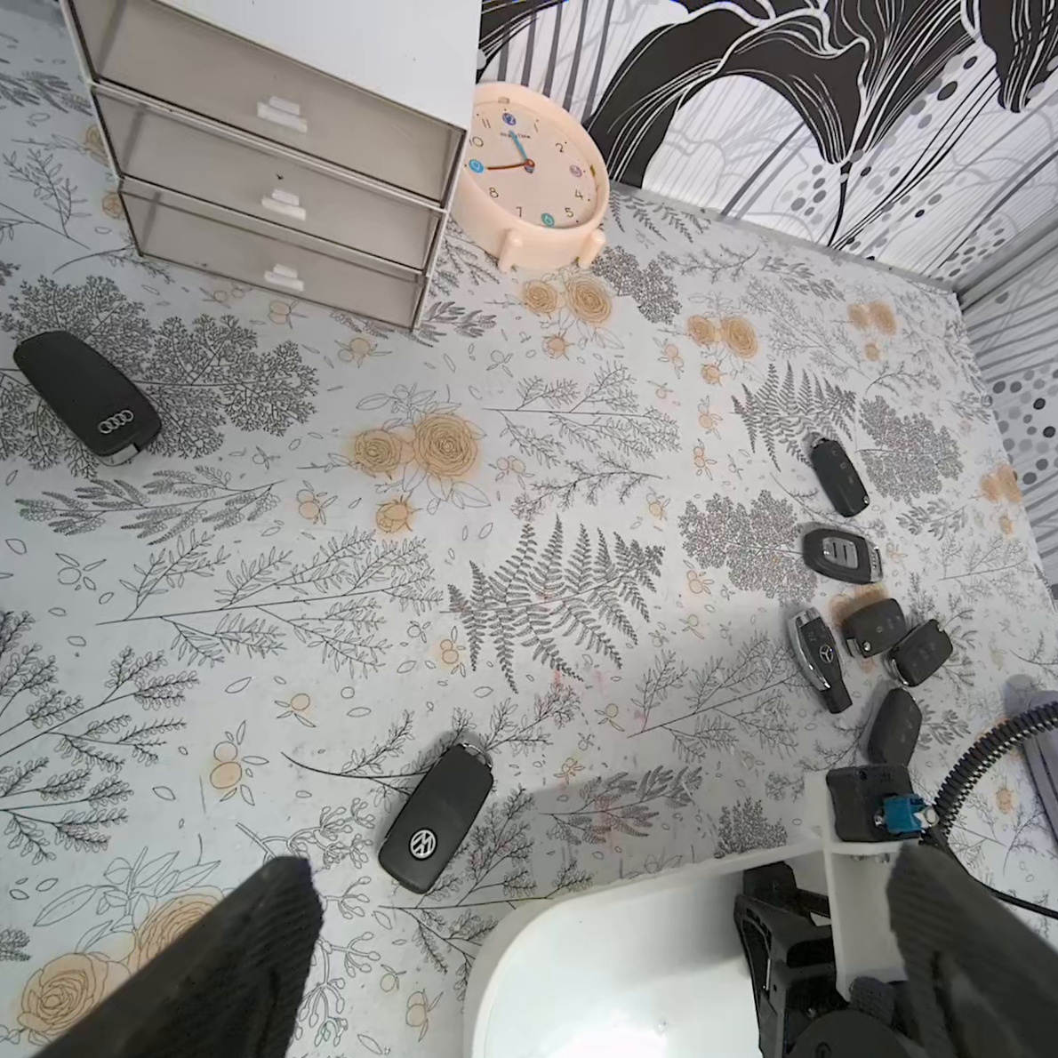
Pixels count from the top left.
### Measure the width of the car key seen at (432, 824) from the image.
0.034 metres.

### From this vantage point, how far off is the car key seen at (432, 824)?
0.302 metres.

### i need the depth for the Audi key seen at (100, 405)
0.289 metres.

